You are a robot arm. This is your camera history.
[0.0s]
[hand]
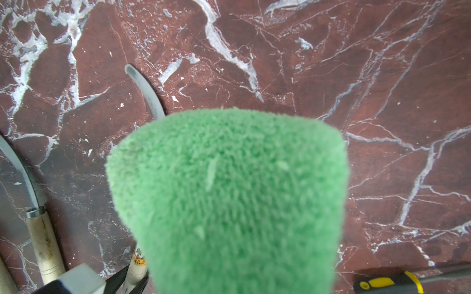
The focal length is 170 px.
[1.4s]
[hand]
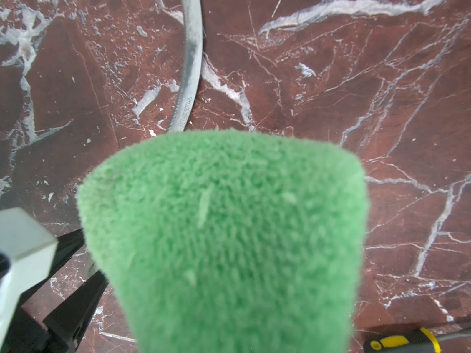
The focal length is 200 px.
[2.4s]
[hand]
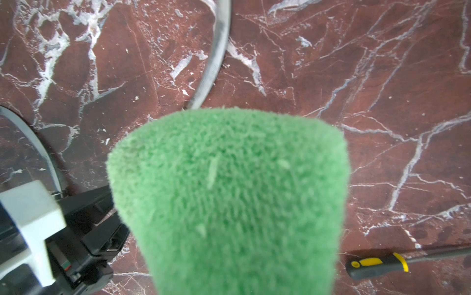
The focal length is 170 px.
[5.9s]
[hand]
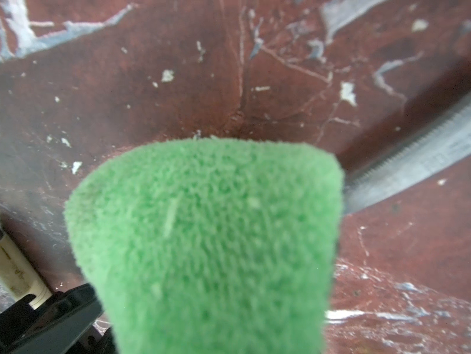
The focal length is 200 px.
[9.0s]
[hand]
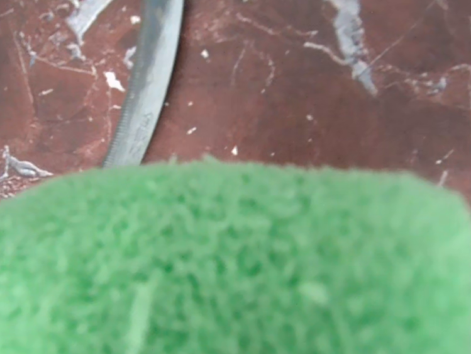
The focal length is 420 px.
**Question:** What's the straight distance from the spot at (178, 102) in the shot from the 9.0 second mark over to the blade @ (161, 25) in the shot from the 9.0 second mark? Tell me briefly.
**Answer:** ~2.5cm

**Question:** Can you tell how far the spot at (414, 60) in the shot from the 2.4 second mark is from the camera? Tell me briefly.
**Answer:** About 15.5cm.

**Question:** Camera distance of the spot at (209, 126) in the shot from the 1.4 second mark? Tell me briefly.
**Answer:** Depth: 17.3cm.

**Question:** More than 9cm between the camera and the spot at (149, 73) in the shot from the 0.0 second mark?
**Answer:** Yes.

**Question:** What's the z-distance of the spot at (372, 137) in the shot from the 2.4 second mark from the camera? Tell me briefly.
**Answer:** Close to 17.6cm.

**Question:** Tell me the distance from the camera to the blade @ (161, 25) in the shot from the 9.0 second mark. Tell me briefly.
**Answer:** Roughly 16.0cm.

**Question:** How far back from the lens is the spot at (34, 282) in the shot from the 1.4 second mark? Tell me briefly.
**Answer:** Looks like 9.7cm.

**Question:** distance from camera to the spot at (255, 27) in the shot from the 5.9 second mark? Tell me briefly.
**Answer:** Around 6.4cm.

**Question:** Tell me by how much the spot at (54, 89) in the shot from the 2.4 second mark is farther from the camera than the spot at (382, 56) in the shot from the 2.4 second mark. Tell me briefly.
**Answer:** About 7.1cm further away.

